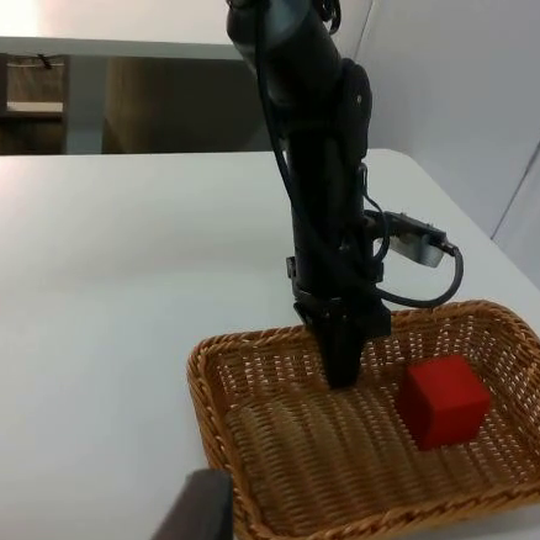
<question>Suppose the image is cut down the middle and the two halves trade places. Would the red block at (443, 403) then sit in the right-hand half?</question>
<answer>No</answer>
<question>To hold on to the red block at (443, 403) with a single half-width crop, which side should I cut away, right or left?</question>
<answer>Left</answer>
